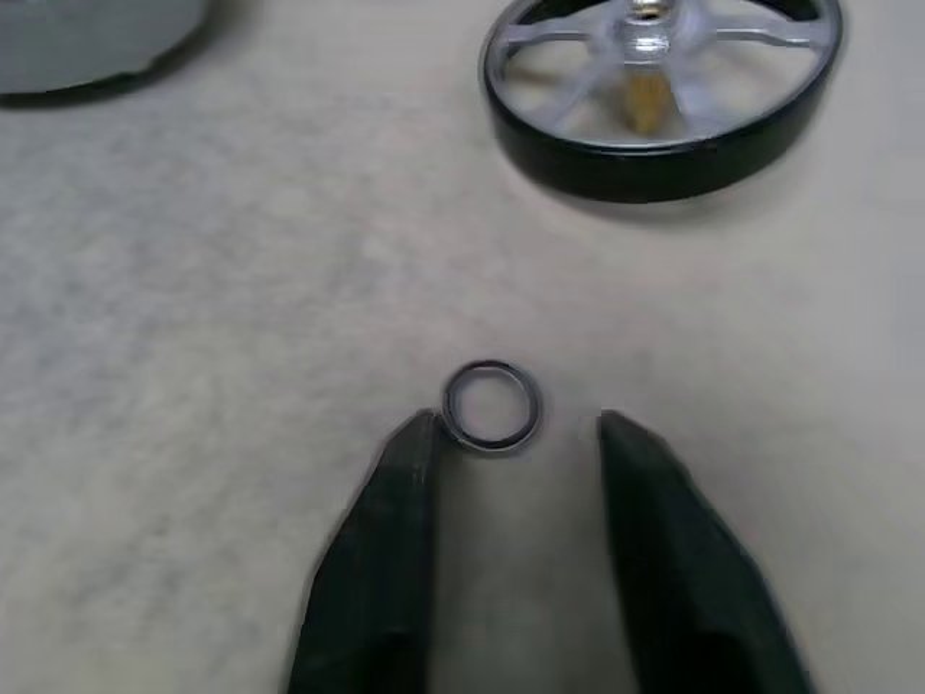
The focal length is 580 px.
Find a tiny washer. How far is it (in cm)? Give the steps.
Location: (489, 367)
Edges: (442, 407), (541, 407)
Apparent span = 541 - 442 = 99 px
Physical span ≈ 1.9 cm
Depth = focal length * physical span / apparent span = 580 * 1.9 / 99 = 11.1 cm
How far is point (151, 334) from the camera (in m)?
0.116
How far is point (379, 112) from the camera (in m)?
0.150
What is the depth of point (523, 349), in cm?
11.6
